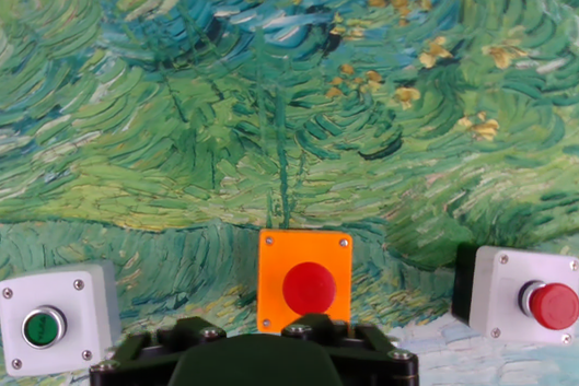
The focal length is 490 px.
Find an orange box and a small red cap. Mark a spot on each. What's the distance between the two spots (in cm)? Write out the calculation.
Orange box: at (304, 256), depth: about 38.4 cm
Small red cap: at (555, 305), depth: about 36.1 cm
Offset across the image: about 18.3 cm
Depth offset = 38.4 - 36.1 = 2.3 cm
Distance = sqrt(offset across the image^2 + depth offset^2) = sqrt(18.3^2 + 2.3^2) = 18.4 cm
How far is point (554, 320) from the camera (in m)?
0.361
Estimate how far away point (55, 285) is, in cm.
36.9
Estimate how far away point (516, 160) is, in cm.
45.6
